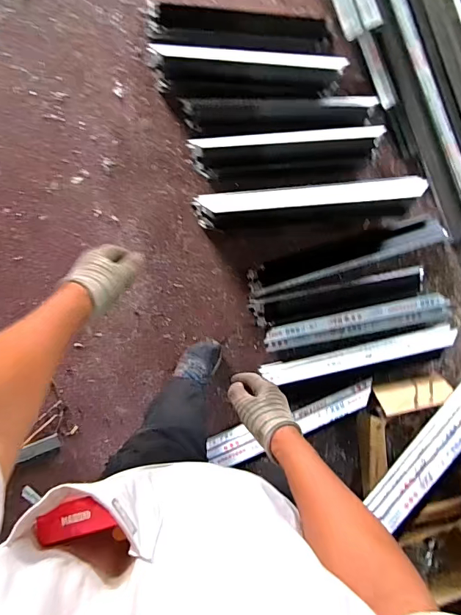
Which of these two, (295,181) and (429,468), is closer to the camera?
(429,468)

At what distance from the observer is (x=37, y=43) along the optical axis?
1279 mm

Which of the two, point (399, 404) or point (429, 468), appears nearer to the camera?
point (429, 468)

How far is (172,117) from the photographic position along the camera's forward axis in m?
1.307

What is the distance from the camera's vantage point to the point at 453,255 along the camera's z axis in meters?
1.412

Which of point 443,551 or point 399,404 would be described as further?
point 443,551

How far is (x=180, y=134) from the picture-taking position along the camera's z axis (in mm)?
1312

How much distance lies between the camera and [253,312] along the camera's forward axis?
1.371 meters

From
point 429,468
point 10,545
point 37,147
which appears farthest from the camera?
point 37,147

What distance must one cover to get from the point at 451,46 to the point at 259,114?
0.620 m

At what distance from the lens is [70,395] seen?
1379mm

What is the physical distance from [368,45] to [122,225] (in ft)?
3.128

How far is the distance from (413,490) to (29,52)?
5.744ft

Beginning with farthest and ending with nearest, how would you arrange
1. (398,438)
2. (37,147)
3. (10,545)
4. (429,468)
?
(398,438) → (37,147) → (429,468) → (10,545)

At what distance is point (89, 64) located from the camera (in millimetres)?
1295

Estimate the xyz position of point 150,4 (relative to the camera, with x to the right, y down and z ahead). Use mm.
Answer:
(-235, -888, 1208)

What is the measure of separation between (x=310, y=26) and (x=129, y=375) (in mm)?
1268

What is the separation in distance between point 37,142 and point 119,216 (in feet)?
1.108

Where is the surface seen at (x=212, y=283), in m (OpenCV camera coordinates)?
(-0.060, -0.080, 1.380)

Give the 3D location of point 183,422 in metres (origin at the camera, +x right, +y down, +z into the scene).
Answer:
(-0.086, 0.212, 0.761)

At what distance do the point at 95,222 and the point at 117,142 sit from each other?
0.864ft

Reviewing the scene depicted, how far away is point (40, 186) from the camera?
1.318m

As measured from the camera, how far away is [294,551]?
13.70 inches
